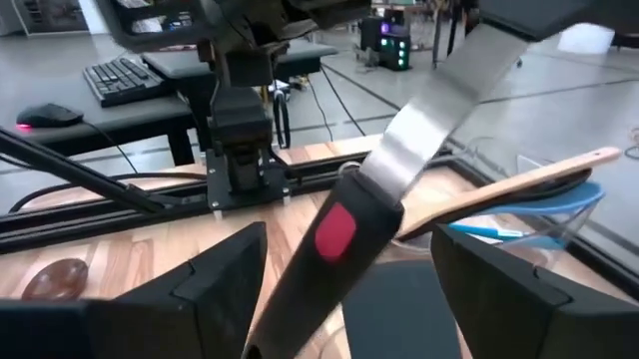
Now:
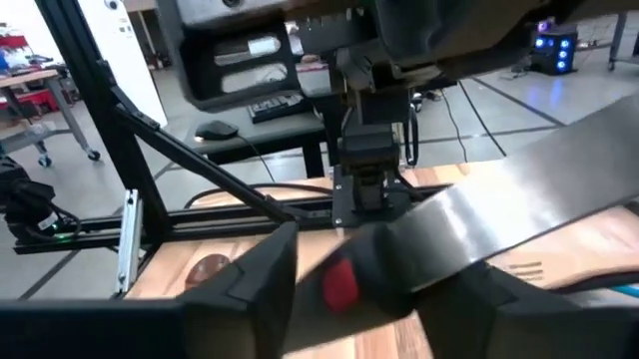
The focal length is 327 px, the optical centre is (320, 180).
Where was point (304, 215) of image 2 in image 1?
[176, 202]
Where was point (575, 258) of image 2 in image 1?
[420, 208]
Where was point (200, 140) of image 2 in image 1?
[25, 128]
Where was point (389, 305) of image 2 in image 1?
moved
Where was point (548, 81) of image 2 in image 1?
[393, 76]
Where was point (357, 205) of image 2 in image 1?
[234, 187]
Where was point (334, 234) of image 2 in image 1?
[212, 218]
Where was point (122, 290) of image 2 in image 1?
out of view
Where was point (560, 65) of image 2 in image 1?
[400, 62]
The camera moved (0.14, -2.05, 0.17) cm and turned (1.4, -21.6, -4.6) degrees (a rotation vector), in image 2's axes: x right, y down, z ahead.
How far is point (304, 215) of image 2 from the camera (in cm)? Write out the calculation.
Same point in image 1: (176, 202)
Lens distortion: small
Corrected for the turn = (176, 202) rotated by (-1.4, 21.6, 4.6) degrees = (306, 202)
Shift in y = 202 - 215 = -13 px
Pixels from centre = 202 - 180 = 22 px
Depth = (focal length * move down - pixels from centre * move ahead) / shift = (327 * (-2.05) - 22 * 0.17) / (-13) = (-670.35 - 3.74) / (-13) = -674.09 / (-13) = 51.9 cm
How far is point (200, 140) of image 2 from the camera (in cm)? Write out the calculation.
Same point in image 1: (25, 128)
Lens distortion: small
Corrected for the turn = (25, 128) rotated by (-1.4, 21.6, 4.6) degrees = (202, 132)
Shift in y = 132 - 140 = -8 px, too small to triangulate
Estimated depth ≈ 81.4 cm
